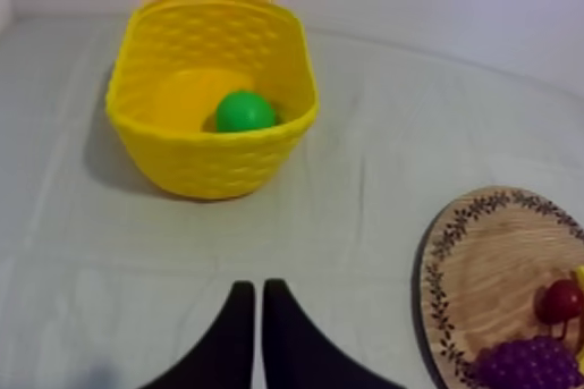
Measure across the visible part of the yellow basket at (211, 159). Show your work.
Actual size ≈ 19.0 cm
Edge pixels: (106, 100), (319, 100)
Size in pixels = 319 - 106 = 213 px
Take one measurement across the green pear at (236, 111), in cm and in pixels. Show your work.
Actual size ≈ 6.1 cm
Edge pixels: (215, 113), (273, 108)
Size in pixels = sqrt((273 - 215)^2 + (113 - 108)^2) = 58 px
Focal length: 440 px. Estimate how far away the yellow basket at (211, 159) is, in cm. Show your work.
Depth = focal length * actual size / size in pixels = 440 * 19.0 / 213 = 39.2 cm
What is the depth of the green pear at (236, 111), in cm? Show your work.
Depth = focal length * actual size / size in pixels = 440 * 6.1 / 58 = 46.3 cm
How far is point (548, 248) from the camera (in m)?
0.46
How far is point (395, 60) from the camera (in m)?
0.62
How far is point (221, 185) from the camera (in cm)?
42.8
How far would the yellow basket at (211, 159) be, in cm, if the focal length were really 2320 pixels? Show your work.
Depth = focal length * actual size / size in pixels = 2320 * 19.0 / 213 = 206.9 cm
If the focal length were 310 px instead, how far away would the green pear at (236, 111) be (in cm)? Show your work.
Depth = focal length * actual size / size in pixels = 310 * 6.1 / 58 = 32.6 cm
